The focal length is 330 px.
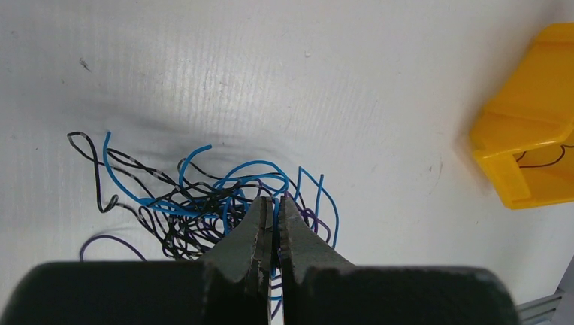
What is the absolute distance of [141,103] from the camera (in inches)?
7.27

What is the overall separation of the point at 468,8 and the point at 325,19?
14.7 centimetres

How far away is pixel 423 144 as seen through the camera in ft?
1.022

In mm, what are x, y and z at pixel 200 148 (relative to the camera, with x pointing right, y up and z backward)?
(-57, 9, -209)

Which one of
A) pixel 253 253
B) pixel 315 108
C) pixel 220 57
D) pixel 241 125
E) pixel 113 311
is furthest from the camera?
pixel 315 108

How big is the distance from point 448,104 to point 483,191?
0.148m

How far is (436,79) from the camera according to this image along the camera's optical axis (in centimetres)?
29.0

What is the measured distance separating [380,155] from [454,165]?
111mm

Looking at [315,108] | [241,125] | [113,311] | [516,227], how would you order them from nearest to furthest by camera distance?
1. [113,311]
2. [241,125]
3. [315,108]
4. [516,227]

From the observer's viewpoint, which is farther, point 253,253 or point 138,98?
point 138,98

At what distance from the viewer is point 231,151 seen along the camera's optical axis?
0.724 feet

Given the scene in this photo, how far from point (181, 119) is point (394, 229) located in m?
0.241

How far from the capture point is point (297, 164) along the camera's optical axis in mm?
250

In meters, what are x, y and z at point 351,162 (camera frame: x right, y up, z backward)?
(0.053, 0.000, -0.276)

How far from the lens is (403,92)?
27.7 cm

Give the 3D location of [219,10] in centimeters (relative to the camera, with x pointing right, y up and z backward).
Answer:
(-4.0, 8.8, -18.8)

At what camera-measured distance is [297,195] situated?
0.258m

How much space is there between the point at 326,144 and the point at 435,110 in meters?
0.121

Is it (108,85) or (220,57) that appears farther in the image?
(220,57)

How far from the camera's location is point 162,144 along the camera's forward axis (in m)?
0.198

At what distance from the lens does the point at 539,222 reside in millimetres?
498

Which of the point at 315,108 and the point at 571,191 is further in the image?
the point at 571,191

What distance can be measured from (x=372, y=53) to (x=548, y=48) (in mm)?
208
